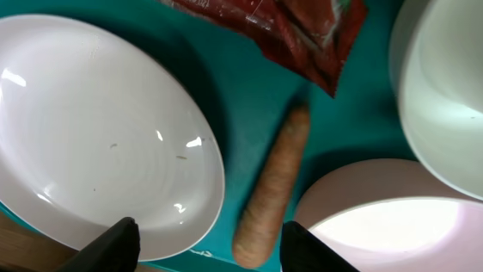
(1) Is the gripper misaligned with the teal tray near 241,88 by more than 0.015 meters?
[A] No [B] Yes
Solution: [B] Yes
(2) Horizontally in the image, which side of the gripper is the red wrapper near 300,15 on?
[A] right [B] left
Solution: [A] right
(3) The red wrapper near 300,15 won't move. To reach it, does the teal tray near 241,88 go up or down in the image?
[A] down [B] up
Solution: [B] up
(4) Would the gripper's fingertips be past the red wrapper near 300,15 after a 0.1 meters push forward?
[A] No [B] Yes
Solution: [B] Yes
